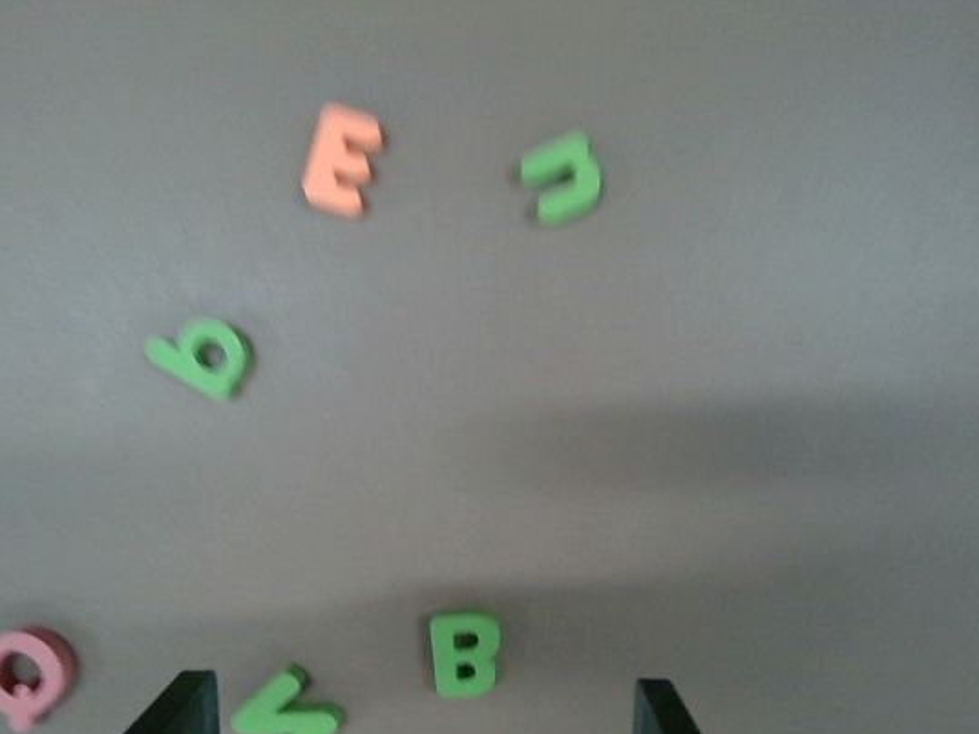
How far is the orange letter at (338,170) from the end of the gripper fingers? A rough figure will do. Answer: 7 in.
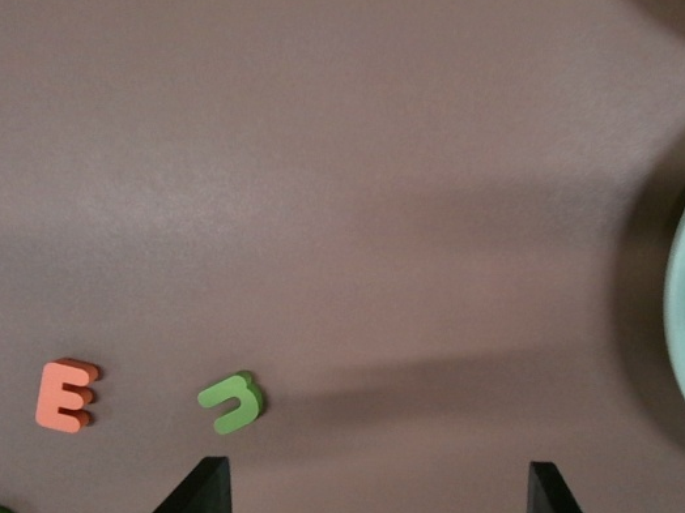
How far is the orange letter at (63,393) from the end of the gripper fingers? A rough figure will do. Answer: 6 in.
